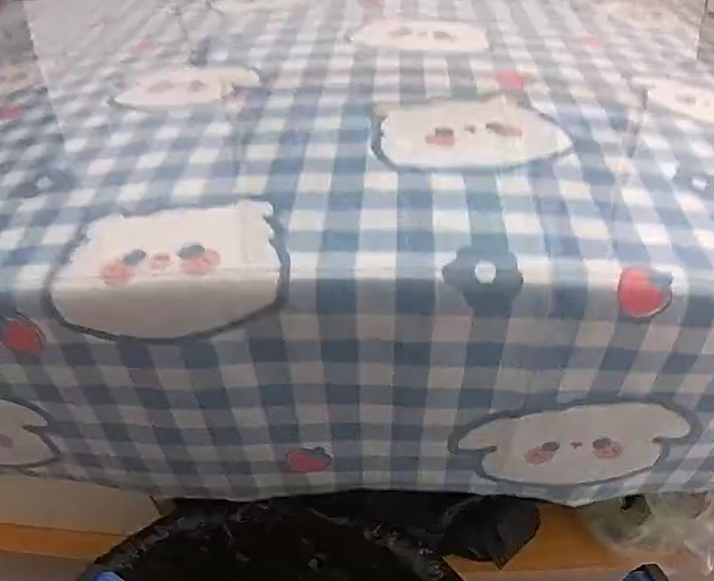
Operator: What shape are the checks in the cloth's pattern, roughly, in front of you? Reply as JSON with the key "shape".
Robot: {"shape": "square"}
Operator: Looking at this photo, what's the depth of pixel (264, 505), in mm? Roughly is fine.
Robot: 378 millimeters
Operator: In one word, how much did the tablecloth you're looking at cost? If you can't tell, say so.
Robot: Unknown
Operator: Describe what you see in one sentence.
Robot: A blue and white checked cloth printed with cartoon animal faces, red fruit and dark flowers is draped over a surface, with black plastic bag material below its edge.
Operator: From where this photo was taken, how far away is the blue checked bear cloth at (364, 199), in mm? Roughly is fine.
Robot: 273 millimeters
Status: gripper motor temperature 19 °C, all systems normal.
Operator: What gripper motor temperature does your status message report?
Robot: 19 °C
